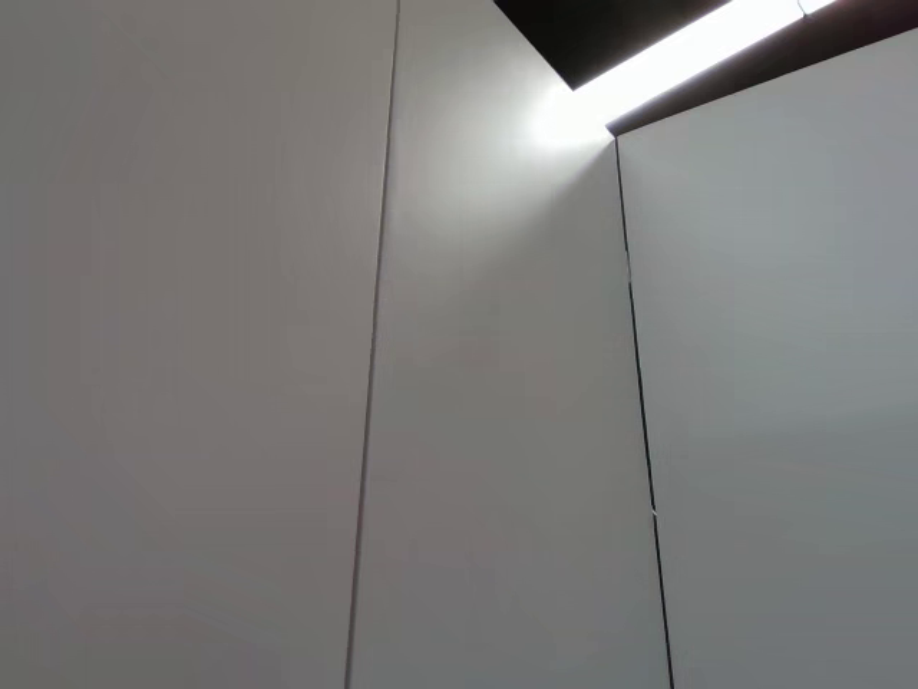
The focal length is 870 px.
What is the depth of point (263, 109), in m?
0.575
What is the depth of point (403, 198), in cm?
68.9
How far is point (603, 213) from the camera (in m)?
1.060
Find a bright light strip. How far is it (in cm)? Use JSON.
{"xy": [706, 49], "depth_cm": 268.3}
